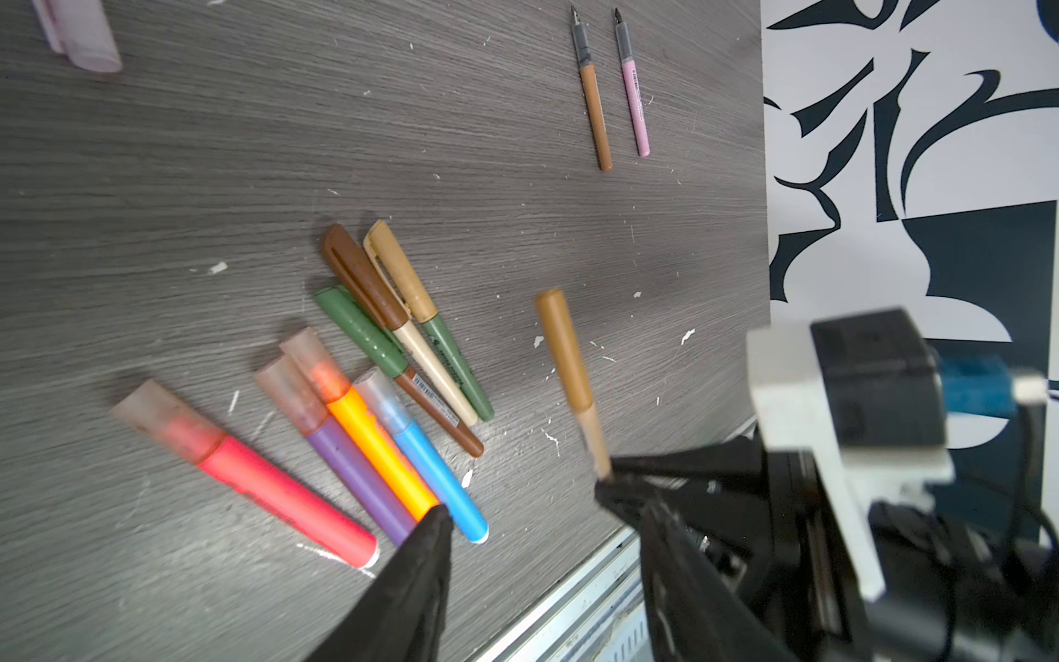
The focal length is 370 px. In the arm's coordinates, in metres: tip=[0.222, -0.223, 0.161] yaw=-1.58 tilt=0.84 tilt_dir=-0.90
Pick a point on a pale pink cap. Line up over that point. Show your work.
Pale pink cap: at (152, 410)
Where the gripper would land: (369, 422)
Error right in the image ~ -0.081 m
Error up in the image ~ 0.017 m
Image right, in the arm's axes = (cos(yaw), sin(yaw)) = (cos(-1.58), sin(-1.58)) = (-0.009, -1.000)
Image up, in the arm's axes = (-sin(yaw), cos(yaw)) = (1.000, -0.009)
Move = error right * image right + error up * image up = -0.081 * (-0.009, -1.000) + 0.017 * (1.000, -0.009) = (0.018, 0.081) m
New position = tip + move = (0.222, -0.223) + (0.018, 0.081) = (0.240, -0.142) m
Length of the move = sqrt(0.018**2 + 0.081**2) = 0.083 m
Lined up to begin with (within 0.02 m)? 0.083 >= 0.02, so no
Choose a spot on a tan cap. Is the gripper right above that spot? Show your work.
Tan cap: at (380, 242)
Where the gripper would land: (369, 422)
Error right in the image ~ 0.004 m
Error up in the image ~ 0.091 m
Image right, in the arm's axes = (cos(yaw), sin(yaw)) = (cos(-1.58), sin(-1.58)) = (-0.009, -1.000)
Image up, in the arm's axes = (-sin(yaw), cos(yaw)) = (1.000, -0.009)
Move = error right * image right + error up * image up = 0.004 * (-0.009, -1.000) + 0.091 * (1.000, -0.009) = (0.091, -0.005) m
New position = tip + move = (0.222, -0.223) + (0.091, -0.005) = (0.313, -0.228) m
Length of the move = sqrt(0.091**2 + (-0.005)**2) = 0.091 m
Lined up (within 0.02 m)? 0.091 >= 0.02, so no
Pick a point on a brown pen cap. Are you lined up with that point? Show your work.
Brown pen cap: at (343, 254)
Where the gripper would land: (369, 422)
Error right in the image ~ -0.014 m
Error up in the image ~ 0.083 m
Image right, in the arm's axes = (cos(yaw), sin(yaw)) = (cos(-1.58), sin(-1.58)) = (-0.009, -1.000)
Image up, in the arm's axes = (-sin(yaw), cos(yaw)) = (1.000, -0.009)
Move = error right * image right + error up * image up = -0.014 * (-0.009, -1.000) + 0.083 * (1.000, -0.009) = (0.083, 0.013) m
New position = tip + move = (0.222, -0.223) + (0.083, 0.013) = (0.305, -0.210) m
Length of the move = sqrt(0.083**2 + 0.013**2) = 0.084 m
Lined up (within 0.02 m)? 0.084 >= 0.02, so no
